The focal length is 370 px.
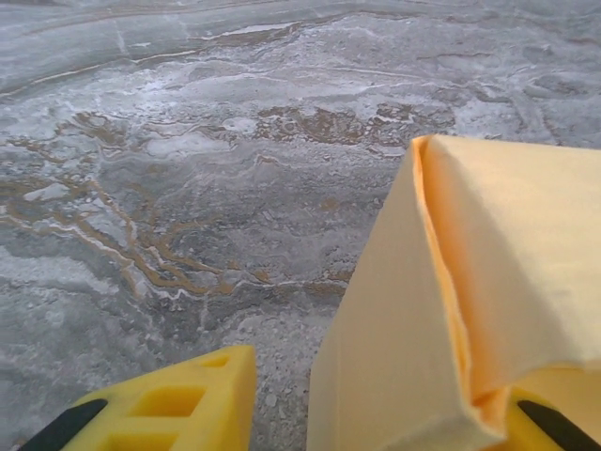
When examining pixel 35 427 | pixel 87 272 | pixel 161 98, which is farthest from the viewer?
pixel 161 98

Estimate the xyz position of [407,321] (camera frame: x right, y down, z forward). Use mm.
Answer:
(19, 18, 70)

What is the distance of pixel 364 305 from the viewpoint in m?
0.093

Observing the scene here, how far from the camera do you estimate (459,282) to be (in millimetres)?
60

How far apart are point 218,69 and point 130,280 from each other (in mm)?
137

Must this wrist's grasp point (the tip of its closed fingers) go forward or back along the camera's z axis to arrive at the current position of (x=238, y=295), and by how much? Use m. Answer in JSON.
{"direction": "forward", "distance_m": 0.051}

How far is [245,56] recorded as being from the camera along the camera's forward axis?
0.227m

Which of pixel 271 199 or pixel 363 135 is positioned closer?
pixel 271 199

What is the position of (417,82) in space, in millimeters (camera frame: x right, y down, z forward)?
(73, -93, 238)

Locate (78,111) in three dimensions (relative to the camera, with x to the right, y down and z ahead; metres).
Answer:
(-0.115, -0.058, 0.184)

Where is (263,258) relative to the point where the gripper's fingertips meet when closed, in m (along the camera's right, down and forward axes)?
(-0.019, -0.021, 0.061)

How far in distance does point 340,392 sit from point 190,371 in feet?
0.141

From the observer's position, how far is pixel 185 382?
0.229ft

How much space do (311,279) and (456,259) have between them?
3.71 inches

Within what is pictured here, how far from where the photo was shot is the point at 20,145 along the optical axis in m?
0.168

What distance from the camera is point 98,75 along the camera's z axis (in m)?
0.200

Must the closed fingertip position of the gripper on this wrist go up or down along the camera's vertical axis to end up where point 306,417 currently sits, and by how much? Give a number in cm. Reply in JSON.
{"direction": "down", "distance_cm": 3.0}

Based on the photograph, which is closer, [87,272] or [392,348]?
[392,348]

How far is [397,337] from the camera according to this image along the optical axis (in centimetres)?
7.2

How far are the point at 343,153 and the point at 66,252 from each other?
133 mm

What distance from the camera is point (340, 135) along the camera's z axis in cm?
20.1

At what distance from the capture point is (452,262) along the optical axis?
0.206 feet

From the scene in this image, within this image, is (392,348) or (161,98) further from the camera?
(161,98)

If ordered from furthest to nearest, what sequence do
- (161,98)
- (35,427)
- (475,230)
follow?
(161,98)
(35,427)
(475,230)

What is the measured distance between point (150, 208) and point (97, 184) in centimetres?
2.7

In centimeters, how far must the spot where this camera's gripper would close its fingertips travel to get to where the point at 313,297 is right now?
5.6

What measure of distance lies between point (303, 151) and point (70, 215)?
11.0 centimetres
